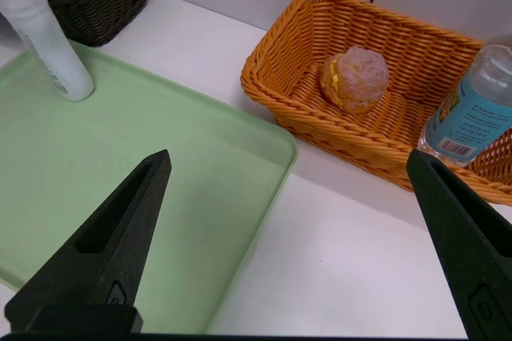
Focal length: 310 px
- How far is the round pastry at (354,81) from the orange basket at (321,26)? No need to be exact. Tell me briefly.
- Roughly 10 centimeters.
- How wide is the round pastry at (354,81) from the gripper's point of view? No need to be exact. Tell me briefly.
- Around 7 centimeters, I'd say.
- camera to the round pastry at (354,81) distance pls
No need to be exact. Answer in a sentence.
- That's 34 centimeters.
